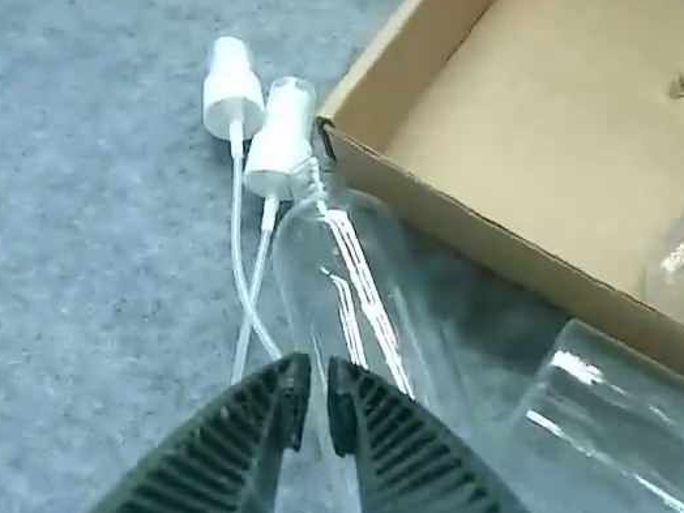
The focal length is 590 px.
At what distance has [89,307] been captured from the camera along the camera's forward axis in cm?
21.6

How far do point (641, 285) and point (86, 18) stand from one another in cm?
25.8

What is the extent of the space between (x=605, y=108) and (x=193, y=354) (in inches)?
6.53

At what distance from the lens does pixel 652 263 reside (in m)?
0.18

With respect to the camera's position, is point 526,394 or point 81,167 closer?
point 526,394

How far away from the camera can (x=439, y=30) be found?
207mm

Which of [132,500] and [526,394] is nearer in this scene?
[132,500]

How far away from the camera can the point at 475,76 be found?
0.22 m

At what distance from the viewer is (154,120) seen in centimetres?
24.4

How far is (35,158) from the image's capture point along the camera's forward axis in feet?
0.81

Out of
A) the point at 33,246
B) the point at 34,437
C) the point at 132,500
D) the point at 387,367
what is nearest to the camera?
the point at 132,500

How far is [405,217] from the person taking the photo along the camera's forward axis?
196mm

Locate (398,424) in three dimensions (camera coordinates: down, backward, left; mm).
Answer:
(31, -106, -10)

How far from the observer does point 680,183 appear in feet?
0.62

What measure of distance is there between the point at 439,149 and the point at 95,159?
138 millimetres

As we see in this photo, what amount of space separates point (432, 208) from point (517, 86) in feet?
0.24

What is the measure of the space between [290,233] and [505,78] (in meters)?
0.10

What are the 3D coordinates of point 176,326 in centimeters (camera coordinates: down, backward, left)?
(2.4, -20.6, 5.7)

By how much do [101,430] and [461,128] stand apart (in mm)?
161

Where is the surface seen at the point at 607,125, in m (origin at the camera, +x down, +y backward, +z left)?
(-0.045, -0.202, -0.092)

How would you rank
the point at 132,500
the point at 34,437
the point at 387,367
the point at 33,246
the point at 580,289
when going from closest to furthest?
the point at 132,500 → the point at 580,289 → the point at 387,367 → the point at 34,437 → the point at 33,246

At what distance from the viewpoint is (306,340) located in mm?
195

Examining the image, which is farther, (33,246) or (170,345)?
(33,246)
